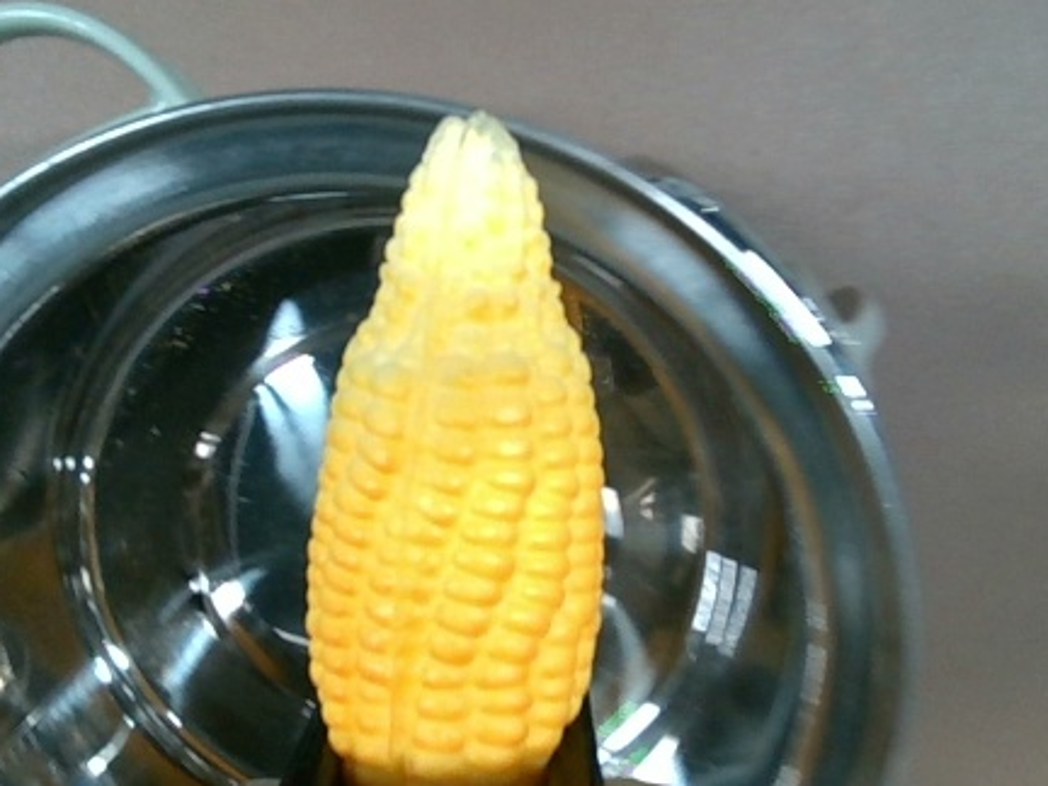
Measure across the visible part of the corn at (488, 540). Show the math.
Real size ≈ 4.0 cm
Edge pixels: (311, 540), (600, 540)
Size in pixels = 600 − 311 = 289 px
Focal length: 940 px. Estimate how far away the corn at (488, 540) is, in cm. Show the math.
Distance = focal length × real size ÷ size in pixels = 940 × 4.0 ÷ 289 = 13.0 cm
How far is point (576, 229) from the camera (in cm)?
18.0
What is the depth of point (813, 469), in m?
0.188
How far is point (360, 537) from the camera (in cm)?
12.7
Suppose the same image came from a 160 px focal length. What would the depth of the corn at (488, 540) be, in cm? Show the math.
Distance = focal length × real size ÷ size in pixels = 160 × 4.0 ÷ 289 = 2.2 cm
